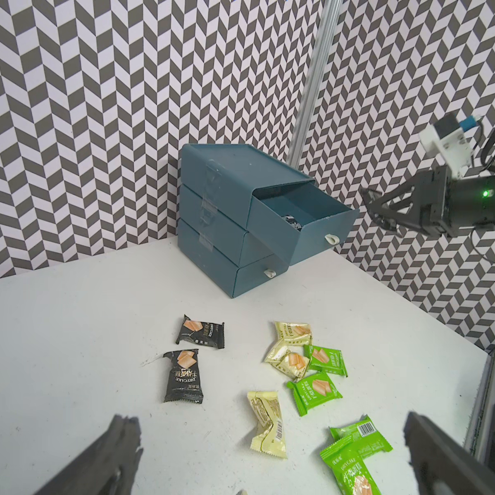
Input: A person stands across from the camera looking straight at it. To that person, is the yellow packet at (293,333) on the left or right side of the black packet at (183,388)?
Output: left
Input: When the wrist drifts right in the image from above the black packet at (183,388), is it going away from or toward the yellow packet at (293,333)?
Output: toward
